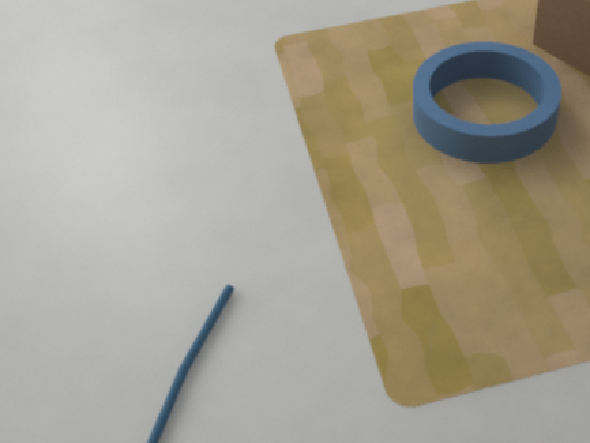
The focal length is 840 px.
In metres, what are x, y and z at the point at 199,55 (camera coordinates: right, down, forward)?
(-0.071, -0.125, 0.637)

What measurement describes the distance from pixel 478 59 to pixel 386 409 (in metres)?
0.269

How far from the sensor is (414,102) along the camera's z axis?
21.59 inches

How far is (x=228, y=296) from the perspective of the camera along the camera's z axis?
18.84 inches

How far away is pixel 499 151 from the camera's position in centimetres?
52.4

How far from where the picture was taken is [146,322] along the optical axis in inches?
18.79

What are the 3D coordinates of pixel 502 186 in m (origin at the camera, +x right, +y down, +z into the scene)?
(0.129, -0.022, 0.518)

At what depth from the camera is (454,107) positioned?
571mm

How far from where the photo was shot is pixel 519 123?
51.9 cm

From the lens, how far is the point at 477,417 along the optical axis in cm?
41.7

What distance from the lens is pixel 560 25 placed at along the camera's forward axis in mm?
575

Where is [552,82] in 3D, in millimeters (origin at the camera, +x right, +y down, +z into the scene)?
(170, -92, 542)

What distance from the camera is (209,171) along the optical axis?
1.813ft
